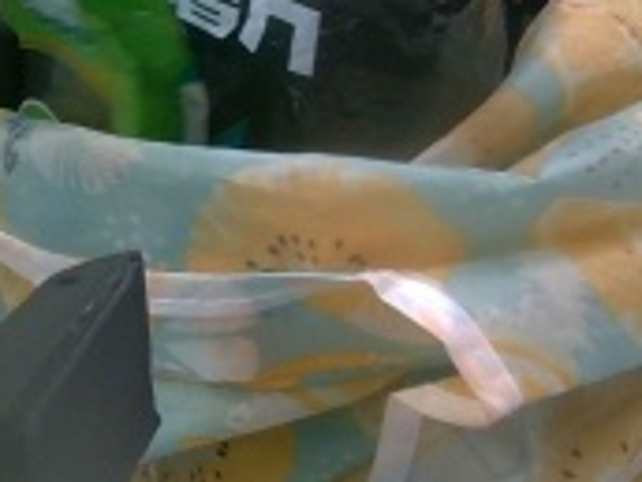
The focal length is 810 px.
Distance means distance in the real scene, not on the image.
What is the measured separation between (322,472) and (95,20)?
10.0 cm

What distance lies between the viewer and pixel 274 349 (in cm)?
14.3

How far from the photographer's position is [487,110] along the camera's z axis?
0.492ft

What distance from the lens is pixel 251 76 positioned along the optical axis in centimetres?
14.4

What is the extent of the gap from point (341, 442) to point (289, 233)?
0.053 meters

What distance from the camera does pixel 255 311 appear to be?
0.449ft

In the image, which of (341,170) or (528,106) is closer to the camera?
(341,170)

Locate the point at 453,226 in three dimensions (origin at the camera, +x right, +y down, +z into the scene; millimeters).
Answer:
(22, -2, 133)

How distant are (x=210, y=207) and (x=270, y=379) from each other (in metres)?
0.034

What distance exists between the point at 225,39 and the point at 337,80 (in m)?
0.024

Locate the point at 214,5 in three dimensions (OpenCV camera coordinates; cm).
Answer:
(-1.9, -4.2, 14.7)

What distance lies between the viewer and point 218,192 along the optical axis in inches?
5.34

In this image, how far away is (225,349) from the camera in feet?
0.469

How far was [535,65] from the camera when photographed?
0.509ft

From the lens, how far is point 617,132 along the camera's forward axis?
0.140m

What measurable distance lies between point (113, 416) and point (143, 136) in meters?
0.084

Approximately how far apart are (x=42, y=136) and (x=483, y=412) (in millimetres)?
93

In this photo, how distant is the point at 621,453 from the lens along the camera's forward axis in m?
0.163

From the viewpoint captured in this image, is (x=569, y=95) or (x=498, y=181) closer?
(x=498, y=181)

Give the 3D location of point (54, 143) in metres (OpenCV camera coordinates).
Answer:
(-0.048, -0.018, 0.149)
